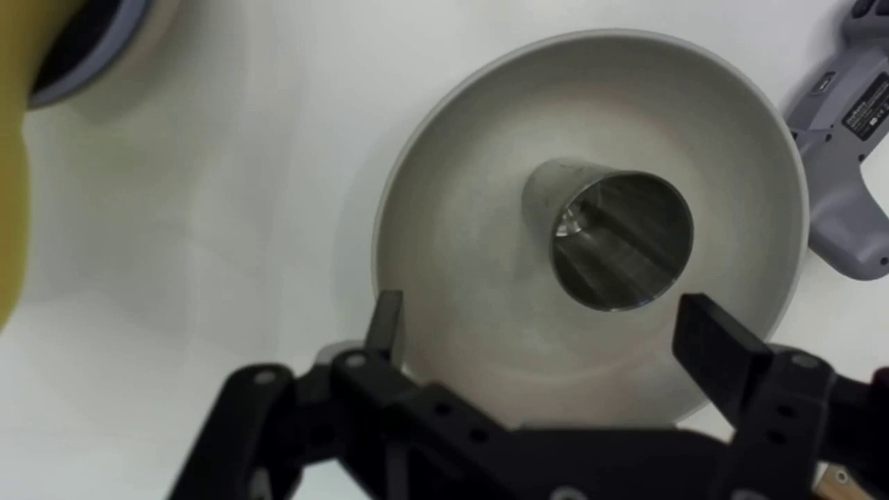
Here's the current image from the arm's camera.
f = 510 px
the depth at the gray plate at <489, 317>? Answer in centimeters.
29.8 centimeters
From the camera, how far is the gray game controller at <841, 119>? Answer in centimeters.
25.8 centimeters
